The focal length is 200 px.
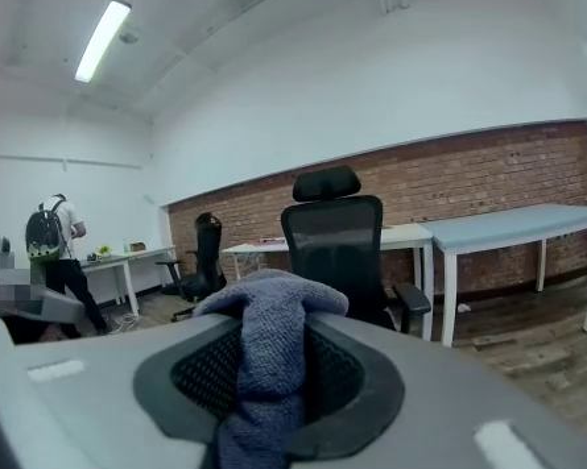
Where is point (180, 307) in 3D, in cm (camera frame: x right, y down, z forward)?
(-140.7, 95.3, 223.4)

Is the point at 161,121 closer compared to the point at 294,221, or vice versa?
the point at 294,221

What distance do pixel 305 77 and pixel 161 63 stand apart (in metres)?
1.93

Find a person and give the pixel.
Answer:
(58,254)

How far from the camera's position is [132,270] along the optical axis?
248.4 cm

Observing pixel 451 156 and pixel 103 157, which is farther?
pixel 103 157

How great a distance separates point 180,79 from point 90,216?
2.33 m

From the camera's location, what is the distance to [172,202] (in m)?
2.69

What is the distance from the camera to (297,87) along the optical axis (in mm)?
1648

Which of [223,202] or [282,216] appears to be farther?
[223,202]

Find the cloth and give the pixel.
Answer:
(264, 386)

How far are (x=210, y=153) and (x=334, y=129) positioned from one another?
153.4cm

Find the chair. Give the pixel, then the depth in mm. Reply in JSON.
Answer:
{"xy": [350, 247], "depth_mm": 952}

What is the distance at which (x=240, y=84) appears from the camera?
1888mm

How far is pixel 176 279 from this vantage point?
1.57 m

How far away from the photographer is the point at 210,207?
2496mm

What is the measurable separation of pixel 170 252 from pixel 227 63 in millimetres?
2847

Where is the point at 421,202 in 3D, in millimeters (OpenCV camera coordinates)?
(1067, -249, 1508)

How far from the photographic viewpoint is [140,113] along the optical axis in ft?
8.21

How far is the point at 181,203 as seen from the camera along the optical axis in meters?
2.76
